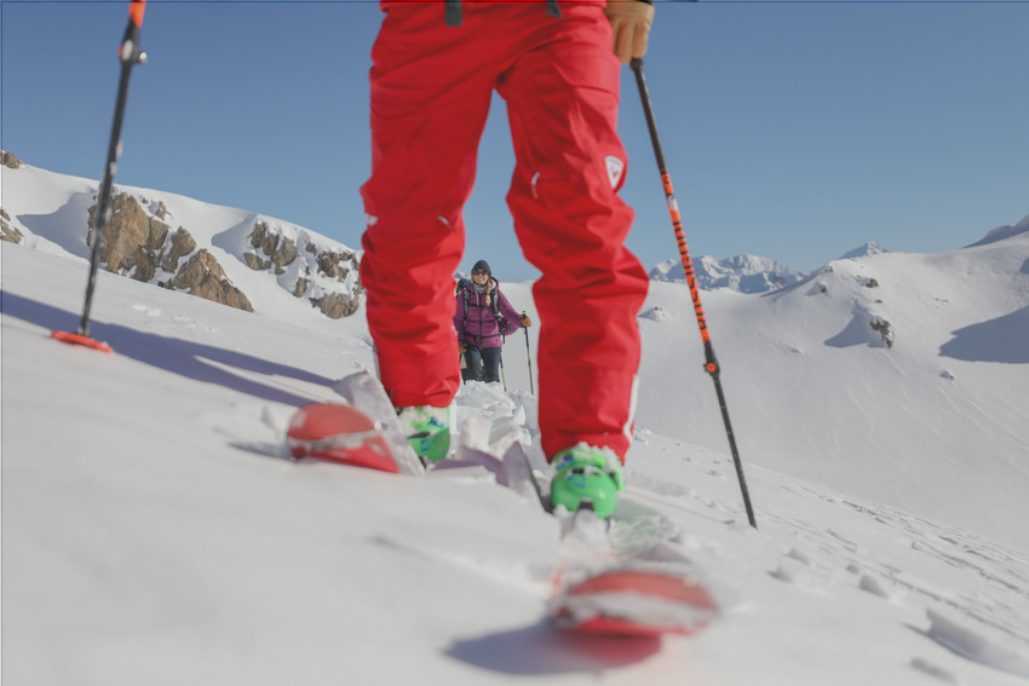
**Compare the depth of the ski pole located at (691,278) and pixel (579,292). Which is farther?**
The ski pole located at (691,278)

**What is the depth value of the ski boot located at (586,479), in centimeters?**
108 cm

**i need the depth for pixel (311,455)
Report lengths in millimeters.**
991 mm

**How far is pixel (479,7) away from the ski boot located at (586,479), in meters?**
0.82 m

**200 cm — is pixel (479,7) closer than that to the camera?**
Yes

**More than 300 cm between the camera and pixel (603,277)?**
No

